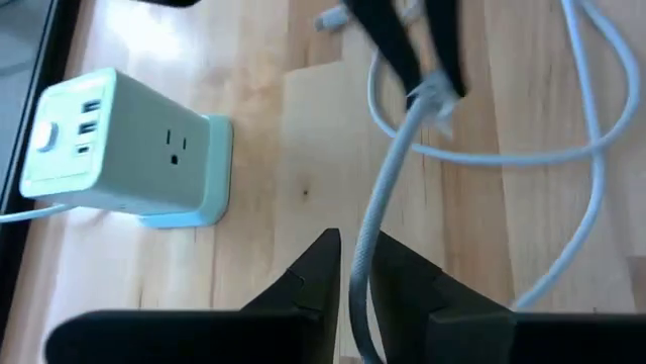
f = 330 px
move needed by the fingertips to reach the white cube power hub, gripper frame 113 millimetres left, 12 millimetres up and 68 millimetres forward
